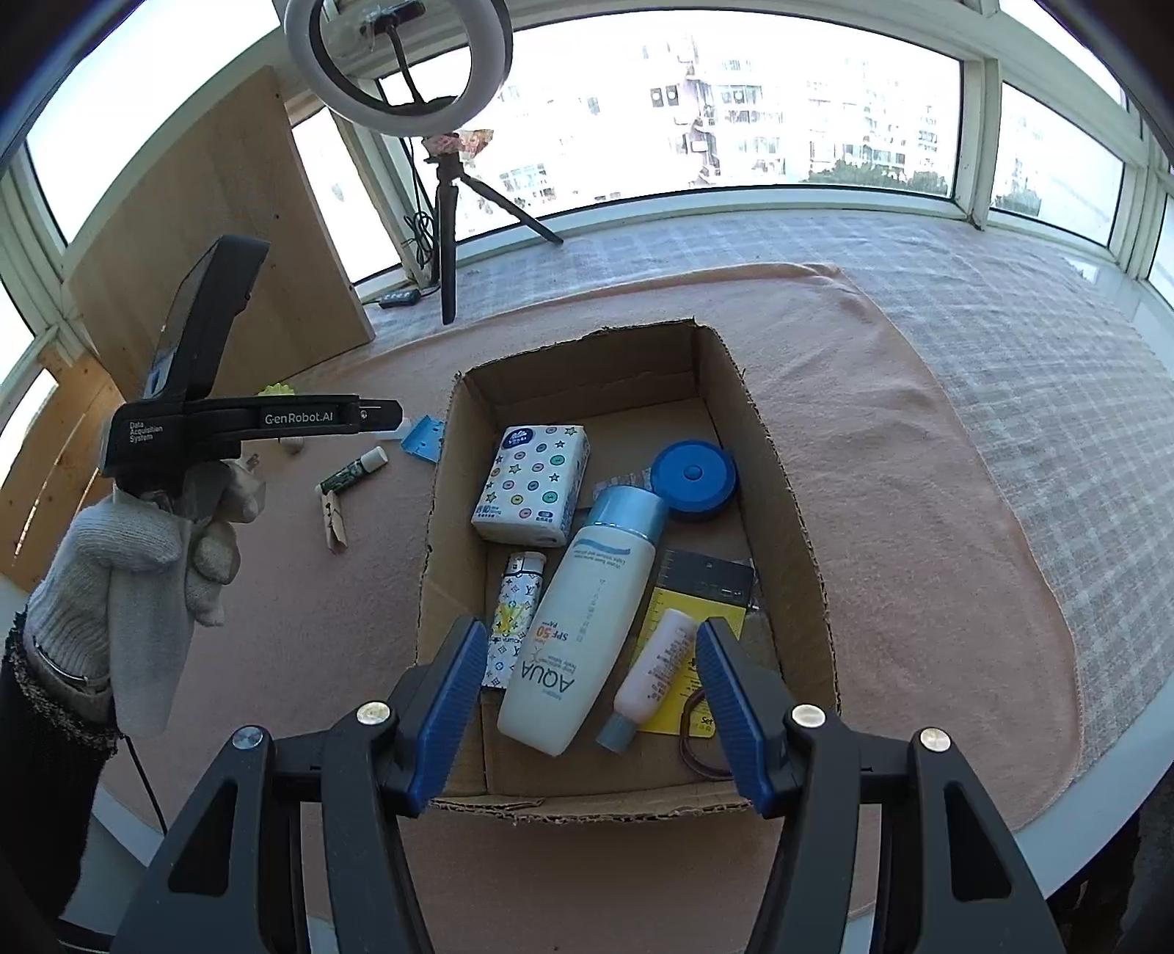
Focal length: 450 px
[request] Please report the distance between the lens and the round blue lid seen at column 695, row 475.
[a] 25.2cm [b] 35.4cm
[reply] [a]
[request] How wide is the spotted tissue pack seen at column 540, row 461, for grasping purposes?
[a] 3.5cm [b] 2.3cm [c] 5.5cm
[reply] [c]
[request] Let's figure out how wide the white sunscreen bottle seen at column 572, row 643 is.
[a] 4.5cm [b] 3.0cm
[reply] [a]
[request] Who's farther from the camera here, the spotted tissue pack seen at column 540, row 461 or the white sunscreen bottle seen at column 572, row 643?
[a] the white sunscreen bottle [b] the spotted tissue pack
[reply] [b]
